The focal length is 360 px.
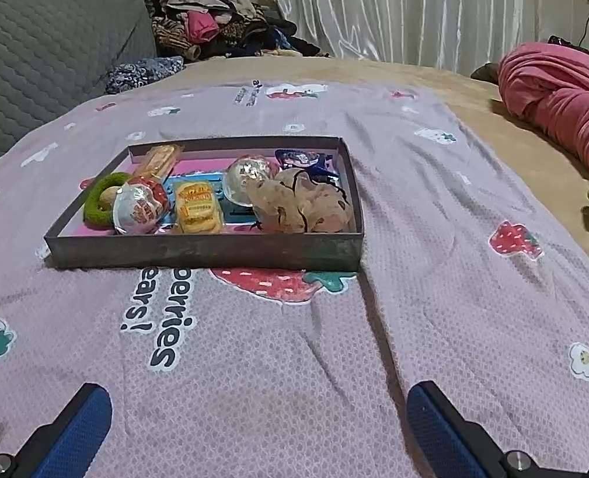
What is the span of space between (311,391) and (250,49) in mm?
1910

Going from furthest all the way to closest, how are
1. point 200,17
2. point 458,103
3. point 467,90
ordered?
point 200,17 > point 467,90 > point 458,103

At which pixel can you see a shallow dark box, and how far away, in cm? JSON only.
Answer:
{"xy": [206, 254], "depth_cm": 29.5}

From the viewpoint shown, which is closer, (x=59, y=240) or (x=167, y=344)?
(x=167, y=344)

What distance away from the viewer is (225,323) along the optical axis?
0.785 feet

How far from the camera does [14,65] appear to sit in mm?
683

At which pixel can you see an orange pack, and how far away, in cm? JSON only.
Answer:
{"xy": [160, 160], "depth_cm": 42.4}

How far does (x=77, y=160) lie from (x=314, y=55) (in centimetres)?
190.3

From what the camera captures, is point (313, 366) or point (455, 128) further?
point (455, 128)

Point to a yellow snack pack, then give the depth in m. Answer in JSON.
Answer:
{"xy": [198, 207], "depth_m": 0.319}

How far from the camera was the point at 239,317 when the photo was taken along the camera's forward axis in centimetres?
24.4

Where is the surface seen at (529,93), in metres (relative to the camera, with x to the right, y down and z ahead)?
(0.575, -0.371, 0.684)

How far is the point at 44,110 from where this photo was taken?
82.0 cm

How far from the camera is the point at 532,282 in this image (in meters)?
0.27

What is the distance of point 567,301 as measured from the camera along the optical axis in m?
0.25

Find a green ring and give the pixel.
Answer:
(101,198)

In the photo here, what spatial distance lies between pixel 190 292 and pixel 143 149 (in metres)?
0.30

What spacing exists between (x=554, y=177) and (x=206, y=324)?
605mm

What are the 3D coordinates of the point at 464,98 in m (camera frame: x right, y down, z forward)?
(0.504, -0.423, 0.920)

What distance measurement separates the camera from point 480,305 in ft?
0.81

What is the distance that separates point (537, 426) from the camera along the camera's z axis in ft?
0.51
